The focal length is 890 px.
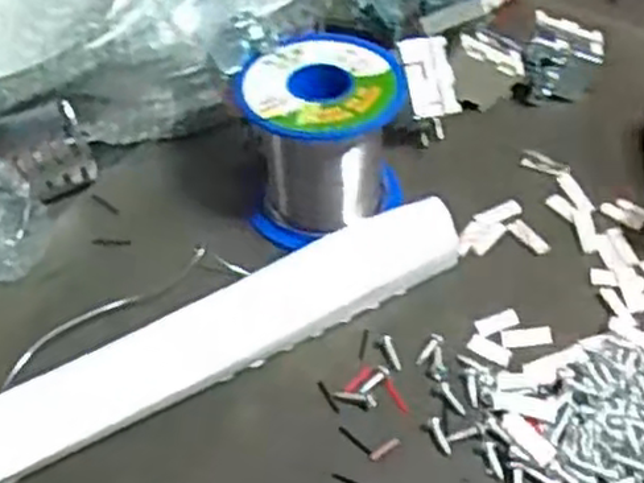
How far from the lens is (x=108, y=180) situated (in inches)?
15.47

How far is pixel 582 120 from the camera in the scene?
425 millimetres

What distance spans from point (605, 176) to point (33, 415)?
0.866 ft

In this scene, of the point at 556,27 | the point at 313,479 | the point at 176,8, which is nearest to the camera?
the point at 313,479

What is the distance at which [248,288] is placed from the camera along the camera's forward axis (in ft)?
1.063

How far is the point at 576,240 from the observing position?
369 mm

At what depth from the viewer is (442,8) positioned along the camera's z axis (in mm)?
386

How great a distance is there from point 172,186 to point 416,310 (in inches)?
4.84

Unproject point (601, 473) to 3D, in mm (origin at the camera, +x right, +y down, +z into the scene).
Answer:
(93, 77, 292)

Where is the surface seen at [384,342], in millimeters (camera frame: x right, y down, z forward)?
(24, 38, 334)

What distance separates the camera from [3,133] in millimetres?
359

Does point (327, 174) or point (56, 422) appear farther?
point (327, 174)

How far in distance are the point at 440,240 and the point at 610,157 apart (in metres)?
0.114

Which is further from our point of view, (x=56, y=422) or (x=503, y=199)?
(x=503, y=199)

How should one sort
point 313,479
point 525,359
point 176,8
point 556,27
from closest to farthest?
point 313,479 → point 525,359 → point 176,8 → point 556,27

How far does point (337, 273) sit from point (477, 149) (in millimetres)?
113

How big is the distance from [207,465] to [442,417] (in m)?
0.083

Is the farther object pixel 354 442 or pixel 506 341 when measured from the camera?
pixel 506 341

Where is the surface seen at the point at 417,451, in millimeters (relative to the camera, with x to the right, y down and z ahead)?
(33, 72, 302)

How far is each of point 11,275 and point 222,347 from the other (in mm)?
93

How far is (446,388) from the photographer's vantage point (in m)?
0.319

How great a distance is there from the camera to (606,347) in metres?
0.326

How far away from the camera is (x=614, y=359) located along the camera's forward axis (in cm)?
32.0
